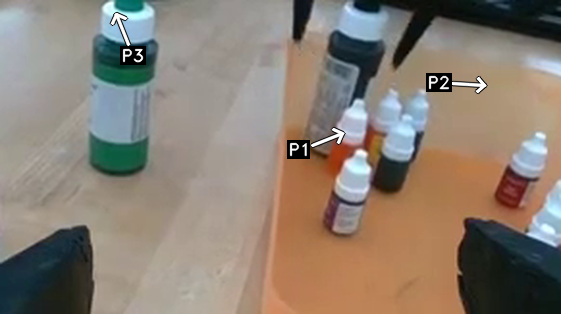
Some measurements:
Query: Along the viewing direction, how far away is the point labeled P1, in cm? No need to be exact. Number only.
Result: 38
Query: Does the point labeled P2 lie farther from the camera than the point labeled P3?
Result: Yes
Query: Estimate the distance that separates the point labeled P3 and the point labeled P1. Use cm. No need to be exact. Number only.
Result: 15
